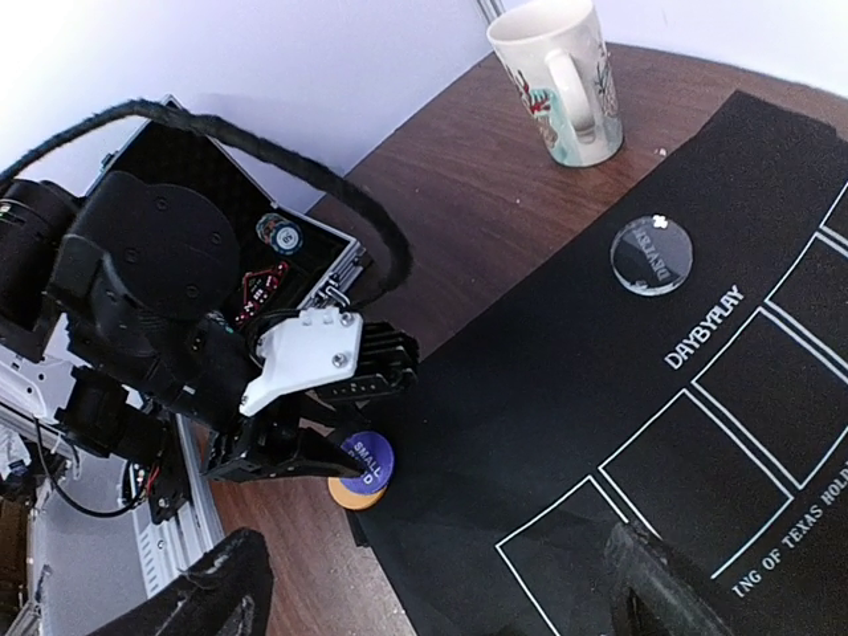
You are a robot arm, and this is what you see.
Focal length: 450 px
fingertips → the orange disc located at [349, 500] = 22.7 centimetres
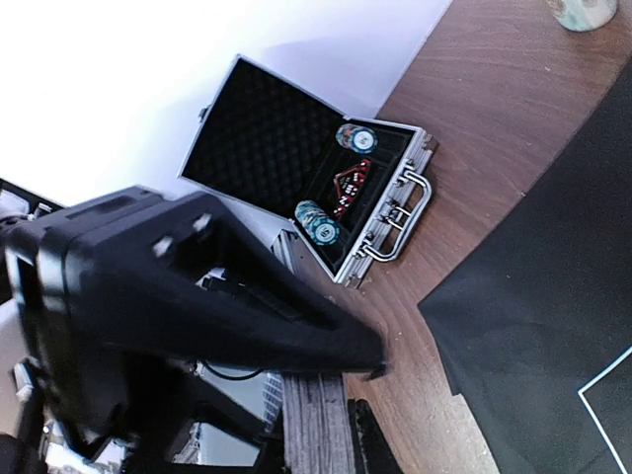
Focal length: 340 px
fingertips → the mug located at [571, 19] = 37.8 centimetres
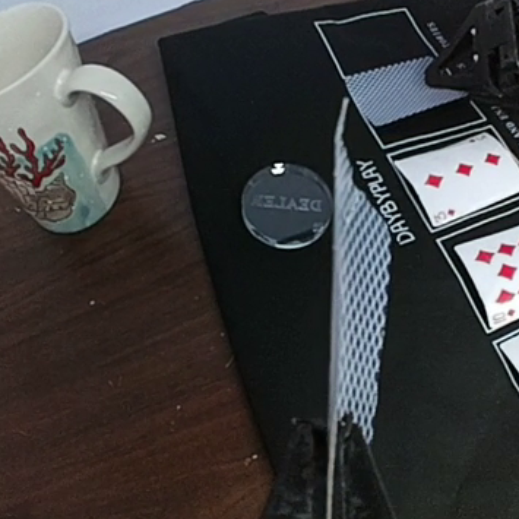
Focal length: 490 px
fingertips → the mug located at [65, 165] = 24.3 centimetres
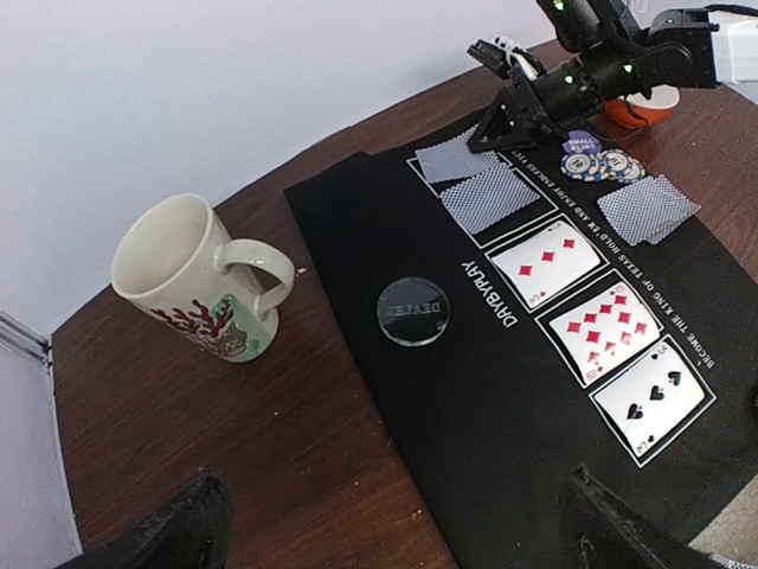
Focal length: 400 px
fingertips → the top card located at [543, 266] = 28.1 centimetres
